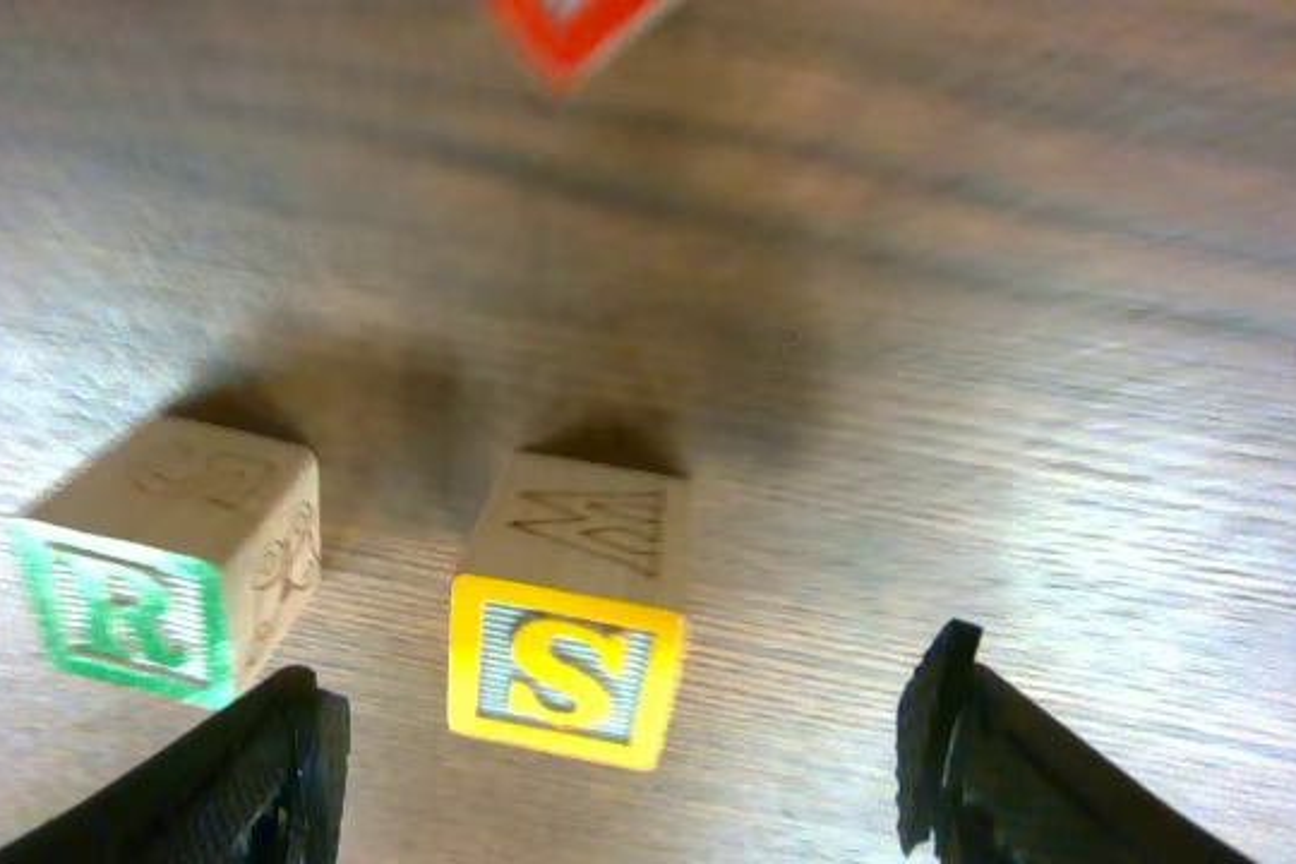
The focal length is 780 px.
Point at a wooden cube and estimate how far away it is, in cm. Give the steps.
Position in the image: (166, 543)
Edges: (19, 518), (312, 592)
Size in pixels = √((312 − 19)² + (592 − 518)²) = 302 px
Physical size ≈ 4.2 cm
Distance = focal length × physical size ÷ size in pixels = 780 × 4.2 ÷ 302 = 10.8 cm
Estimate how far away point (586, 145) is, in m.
0.097
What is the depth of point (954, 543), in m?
0.116
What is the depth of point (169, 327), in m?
0.118
